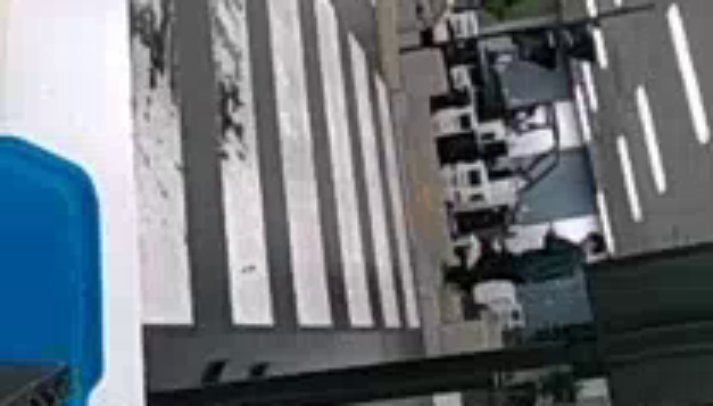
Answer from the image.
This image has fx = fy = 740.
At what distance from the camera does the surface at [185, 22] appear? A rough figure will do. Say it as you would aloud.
two hundred sixty-four centimetres
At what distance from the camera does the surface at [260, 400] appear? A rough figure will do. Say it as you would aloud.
one hundred sixty-eight centimetres
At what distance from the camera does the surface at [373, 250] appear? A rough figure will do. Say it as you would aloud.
five hundred twenty-six centimetres
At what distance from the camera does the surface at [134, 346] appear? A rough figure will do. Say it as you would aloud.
fifty-nine centimetres
